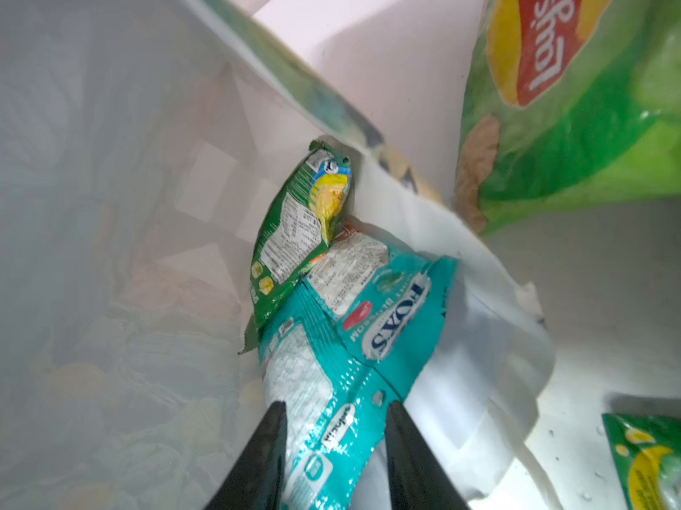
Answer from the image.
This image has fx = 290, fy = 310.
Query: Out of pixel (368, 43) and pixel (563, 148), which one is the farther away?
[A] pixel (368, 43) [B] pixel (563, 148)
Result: [A] pixel (368, 43)
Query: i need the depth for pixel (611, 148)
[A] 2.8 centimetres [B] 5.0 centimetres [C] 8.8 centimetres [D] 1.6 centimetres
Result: [C] 8.8 centimetres
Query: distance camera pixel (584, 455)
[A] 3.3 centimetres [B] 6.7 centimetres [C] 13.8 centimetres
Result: [C] 13.8 centimetres
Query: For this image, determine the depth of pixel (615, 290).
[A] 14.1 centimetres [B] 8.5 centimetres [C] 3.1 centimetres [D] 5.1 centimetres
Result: [A] 14.1 centimetres
